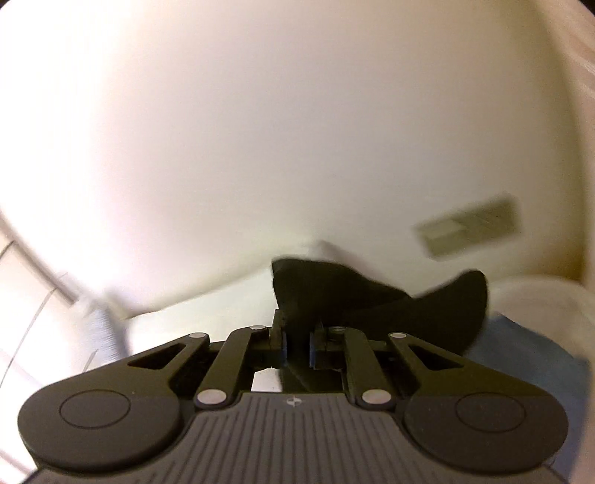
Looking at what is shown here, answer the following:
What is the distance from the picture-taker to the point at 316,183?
0.442m

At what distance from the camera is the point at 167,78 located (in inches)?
13.62

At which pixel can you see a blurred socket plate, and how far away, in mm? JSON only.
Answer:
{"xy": [469, 229], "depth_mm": 402}

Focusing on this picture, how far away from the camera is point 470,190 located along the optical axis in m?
0.359

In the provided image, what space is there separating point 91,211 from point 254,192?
570 mm

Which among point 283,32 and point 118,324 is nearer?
point 283,32

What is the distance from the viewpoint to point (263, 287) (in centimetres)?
47.5

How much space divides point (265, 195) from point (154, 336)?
0.643 metres

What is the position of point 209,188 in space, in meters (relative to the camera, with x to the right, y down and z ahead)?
(-0.166, -0.121, 0.511)

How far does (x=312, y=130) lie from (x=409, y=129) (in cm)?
14.1

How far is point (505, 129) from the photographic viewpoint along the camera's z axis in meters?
0.276

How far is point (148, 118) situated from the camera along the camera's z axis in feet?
1.338

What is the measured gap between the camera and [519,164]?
0.976ft

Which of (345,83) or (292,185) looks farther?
(292,185)

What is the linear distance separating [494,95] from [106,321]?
1462 millimetres

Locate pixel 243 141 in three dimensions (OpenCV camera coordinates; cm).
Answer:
(-8.5, -17.9, 42.3)

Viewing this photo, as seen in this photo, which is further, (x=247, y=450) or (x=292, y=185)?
(x=292, y=185)

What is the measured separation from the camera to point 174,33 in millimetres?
284
